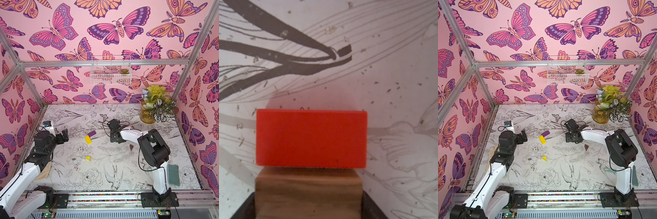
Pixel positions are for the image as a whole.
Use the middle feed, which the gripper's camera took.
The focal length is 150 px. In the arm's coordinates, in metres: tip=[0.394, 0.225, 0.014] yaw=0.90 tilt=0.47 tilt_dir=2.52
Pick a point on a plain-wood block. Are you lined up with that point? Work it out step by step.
Plain-wood block: at (308, 207)
Spot straight below the gripper: (309, 201)
Offset right in the image ~ 0.000 m
Offset up in the image ~ 0.005 m (measured parallel to the ground, though from here the point appears below the landing spot)
Image right, in the arm's axes = (cos(yaw), sin(yaw)) = (cos(0.90), sin(0.90)) = (0.622, 0.783)
Image up, in the arm's axes = (-sin(yaw), cos(yaw)) = (-0.783, 0.622)
Move = offset right * image right + offset up * image up = 0.000 * (0.622, 0.783) + 0.005 * (-0.783, 0.622) = (-0.004, 0.003) m
Target = tip + move = (0.394, 0.225) + (-0.004, 0.003) = (0.390, 0.228) m
Distance to move = sqrt((-0.004)**2 + 0.003**2) = 0.005 m
Lined up (within 0.02 m)? 0.005 < 0.02, so yes
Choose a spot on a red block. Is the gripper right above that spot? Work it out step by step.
Red block: at (311, 139)
Spot straight below the gripper: (309, 201)
Offset right in the image ~ 0.002 m
Offset up in the image ~ 0.038 m
Image right, in the arm's axes = (cos(yaw), sin(yaw)) = (cos(0.90), sin(0.90)) = (0.622, 0.783)
Image up, in the arm's axes = (-sin(yaw), cos(yaw)) = (-0.783, 0.622)
Move = offset right * image right + offset up * image up = 0.002 * (0.622, 0.783) + 0.038 * (-0.783, 0.622) = (-0.029, 0.025) m
Target = tip + move = (0.394, 0.225) + (-0.029, 0.025) = (0.365, 0.250) m
Distance to move = sqrt((-0.029)**2 + 0.025**2) = 0.038 m
Lined up (within 0.02 m)? 0.038 >= 0.02, so no
